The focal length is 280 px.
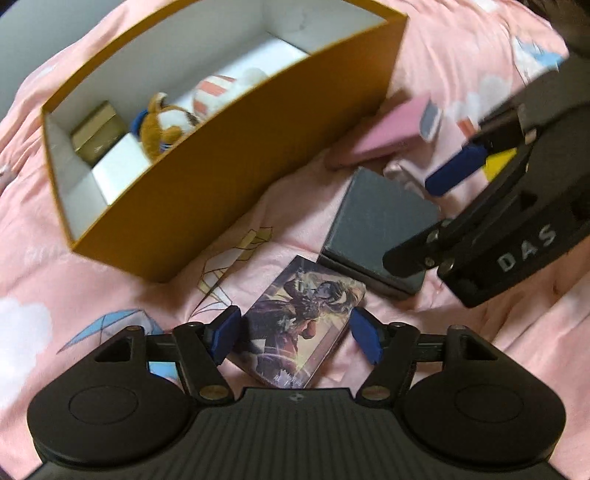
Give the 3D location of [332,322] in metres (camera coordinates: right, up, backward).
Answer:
(0.019, -0.039, -0.138)

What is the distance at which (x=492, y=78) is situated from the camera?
0.632 feet

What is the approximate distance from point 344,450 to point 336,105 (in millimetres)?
221

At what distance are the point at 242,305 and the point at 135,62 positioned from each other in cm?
28.6

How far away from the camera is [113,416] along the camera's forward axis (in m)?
0.04

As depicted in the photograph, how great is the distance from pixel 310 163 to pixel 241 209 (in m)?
0.07

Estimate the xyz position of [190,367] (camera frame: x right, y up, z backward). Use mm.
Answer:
(-29, -34, -68)

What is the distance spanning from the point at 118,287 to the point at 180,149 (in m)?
0.12

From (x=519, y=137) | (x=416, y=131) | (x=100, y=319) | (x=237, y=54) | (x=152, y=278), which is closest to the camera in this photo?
(x=519, y=137)

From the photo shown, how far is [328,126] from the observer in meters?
0.22

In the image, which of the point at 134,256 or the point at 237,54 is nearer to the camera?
the point at 134,256

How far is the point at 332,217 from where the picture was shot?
21.5 centimetres

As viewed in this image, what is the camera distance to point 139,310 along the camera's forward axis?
0.16m

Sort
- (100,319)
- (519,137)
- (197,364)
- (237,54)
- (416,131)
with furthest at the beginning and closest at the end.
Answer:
(237,54) > (416,131) > (100,319) > (519,137) > (197,364)

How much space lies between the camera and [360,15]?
0.18 m

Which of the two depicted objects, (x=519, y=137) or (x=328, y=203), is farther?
(x=328, y=203)

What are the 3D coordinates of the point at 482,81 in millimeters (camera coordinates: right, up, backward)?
(194, 172, -197)

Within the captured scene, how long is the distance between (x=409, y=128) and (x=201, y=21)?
27.1cm

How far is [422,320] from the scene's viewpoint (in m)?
0.18

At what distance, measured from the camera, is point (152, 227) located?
0.515 feet

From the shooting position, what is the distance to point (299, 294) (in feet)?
0.48

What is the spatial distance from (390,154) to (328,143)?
6.2 centimetres
